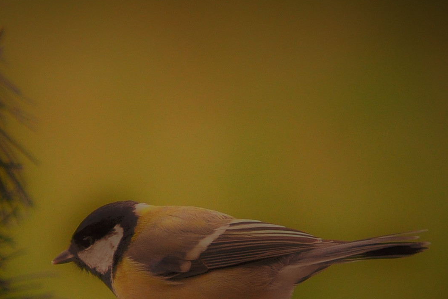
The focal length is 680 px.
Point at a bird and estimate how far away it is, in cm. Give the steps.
Location: (206, 268)
Endpoints: (52, 262), (427, 245)
Size in pixels = √((427 - 52)² + (262 - 245)²) = 375 px
Actual size ≈ 13.7 cm
Distance = focal length · actual size / size in pixels = 680 · 13.7 / 375 = 24.8 cm
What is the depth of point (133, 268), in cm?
25.0
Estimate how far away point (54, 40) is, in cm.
33.7
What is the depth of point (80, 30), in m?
0.343
